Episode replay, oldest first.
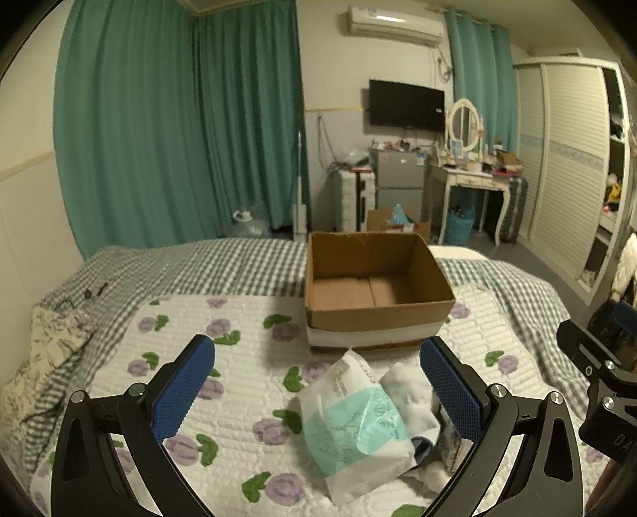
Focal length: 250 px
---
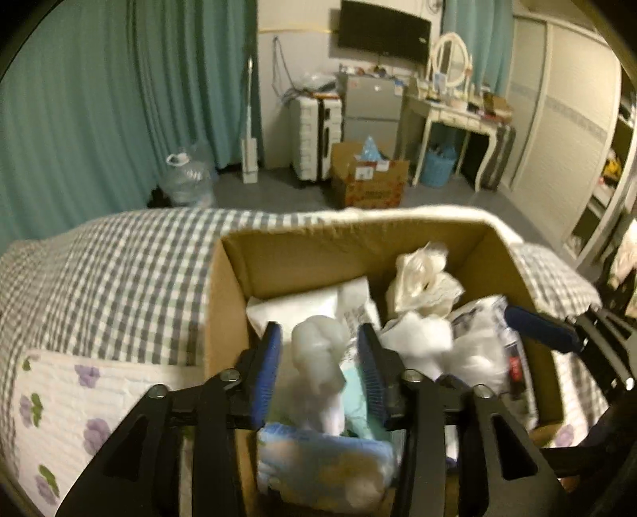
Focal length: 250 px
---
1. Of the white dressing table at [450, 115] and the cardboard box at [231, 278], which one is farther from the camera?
the white dressing table
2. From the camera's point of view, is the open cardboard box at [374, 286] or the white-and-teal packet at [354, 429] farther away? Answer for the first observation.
the open cardboard box
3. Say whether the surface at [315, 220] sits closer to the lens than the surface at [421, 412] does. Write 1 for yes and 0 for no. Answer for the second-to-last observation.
0
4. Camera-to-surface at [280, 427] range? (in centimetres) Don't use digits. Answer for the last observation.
eleven centimetres
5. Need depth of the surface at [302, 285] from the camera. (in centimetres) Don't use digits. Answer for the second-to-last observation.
forty-nine centimetres
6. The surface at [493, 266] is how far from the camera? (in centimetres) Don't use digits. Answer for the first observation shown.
fifty centimetres
